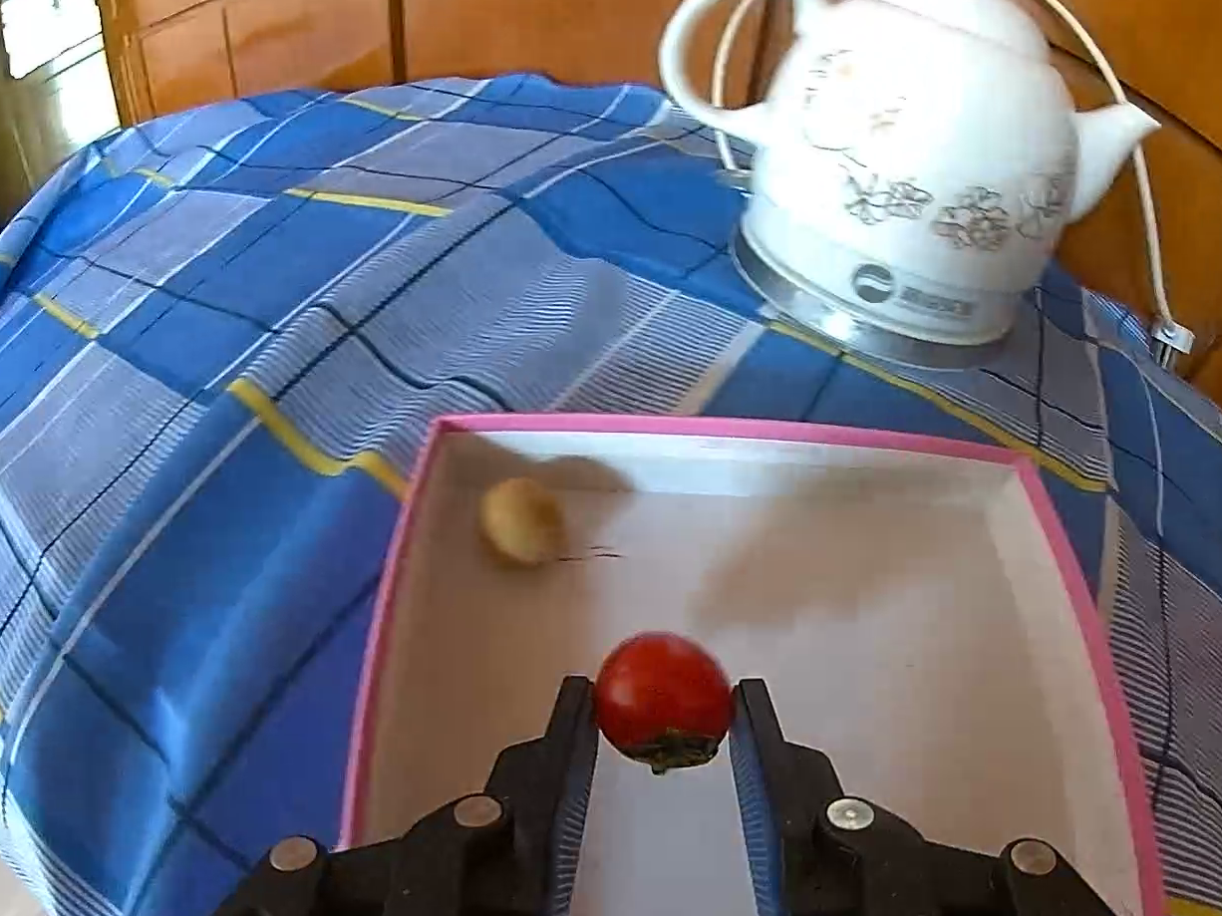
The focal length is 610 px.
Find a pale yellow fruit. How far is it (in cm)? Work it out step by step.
Position in the image: (521, 521)
Opposite edges: (518, 477), (525, 566)
Span in pixels = sqrt((525 - 518)**2 + (566 - 477)**2) = 89 px
Actual span ~ 2.3 cm
Distance = focal length * actual span / span in pixels = 610 * 2.3 / 89 = 15.8 cm
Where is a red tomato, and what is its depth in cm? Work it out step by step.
Position in the image: (663, 701)
Opposite edges: (634, 760), (693, 642)
Span in pixels = sqrt((693 - 634)**2 + (760 - 642)**2) = 132 px
Actual span ~ 2.5 cm
Distance = focal length * actual span / span in pixels = 610 * 2.5 / 132 = 11.6 cm
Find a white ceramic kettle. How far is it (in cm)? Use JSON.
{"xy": [917, 170], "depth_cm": 18.4}
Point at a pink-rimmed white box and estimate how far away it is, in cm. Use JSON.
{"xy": [1071, 583], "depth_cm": 15.4}
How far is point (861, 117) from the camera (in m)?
0.182
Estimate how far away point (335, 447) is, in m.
0.188
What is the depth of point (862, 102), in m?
0.179
